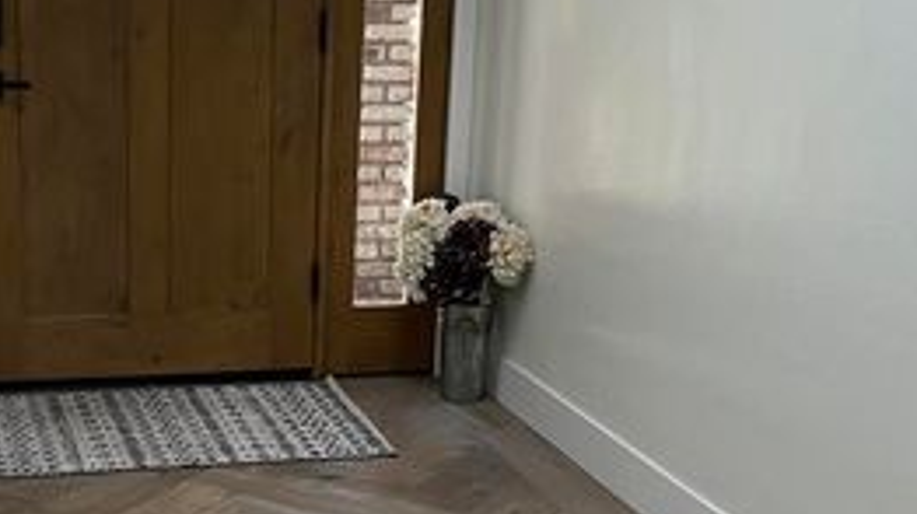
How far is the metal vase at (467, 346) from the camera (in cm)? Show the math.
Opposite edges: (467, 301), (464, 405)
Actual span ≈ 32.0 cm
Span in the image = √((467 - 464)² + (405 - 301)²) = 104 px
Focal length ≈ 1640 px
Distance from the camera = focal length · actual span / span in the image = 1640 · 32.0 / 104 = 504.6 cm
